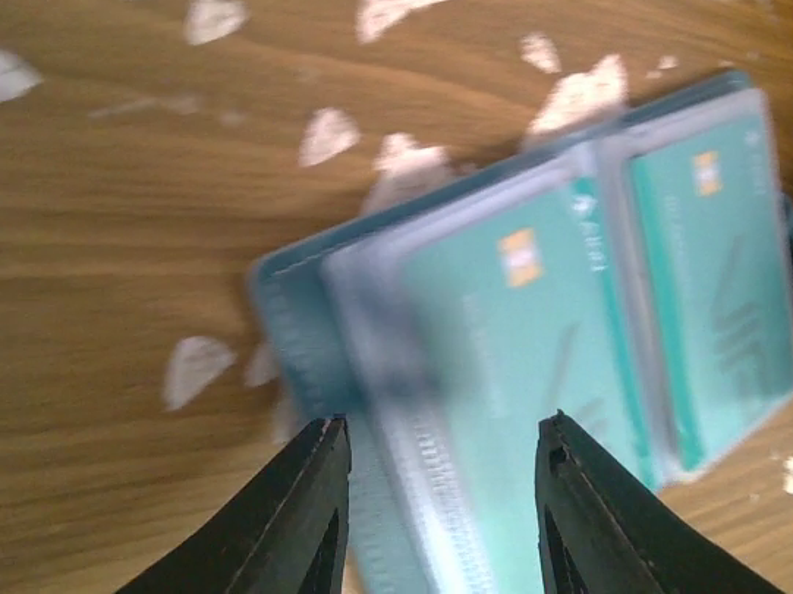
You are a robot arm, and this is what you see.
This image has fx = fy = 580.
**Question:** For the fingers to point straight at the card holder at (290, 321), how much horizontal and vertical travel is needed?
**Answer:** Go 2.6 cm left and 1.7 cm up.

**Question:** What advance is still needed to bring the fingertips level with the card holder at (290, 321)?
**Answer:** Around 1.3 cm forward.

